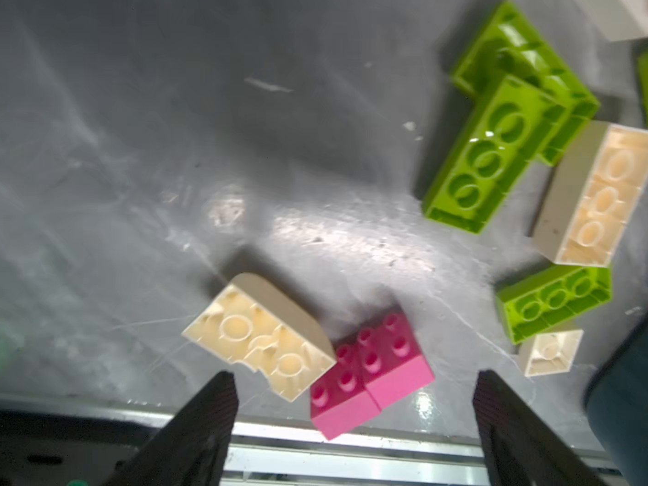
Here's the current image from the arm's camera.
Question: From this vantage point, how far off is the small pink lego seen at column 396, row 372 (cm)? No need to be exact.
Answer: About 15 cm

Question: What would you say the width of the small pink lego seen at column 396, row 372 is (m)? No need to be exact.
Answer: About 0.03 m

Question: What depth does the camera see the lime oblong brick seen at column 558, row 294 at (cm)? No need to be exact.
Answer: About 18 cm

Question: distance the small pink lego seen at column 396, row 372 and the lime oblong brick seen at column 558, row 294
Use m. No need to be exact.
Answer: About 0.10 m

